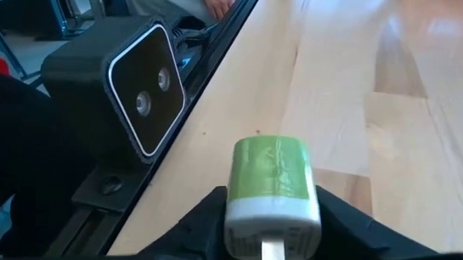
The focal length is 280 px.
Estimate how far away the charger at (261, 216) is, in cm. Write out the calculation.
Actual size ~ 2.8 cm
Edges: (225, 216), (319, 216)
Size in the image = 319 - 225 = 94 px
Distance from the camera = focal length * actual size / size in the image = 280 * 2.8 / 94 = 8.3 cm
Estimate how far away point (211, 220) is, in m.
0.07
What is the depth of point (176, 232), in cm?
6.8
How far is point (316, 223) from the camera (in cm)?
7.9
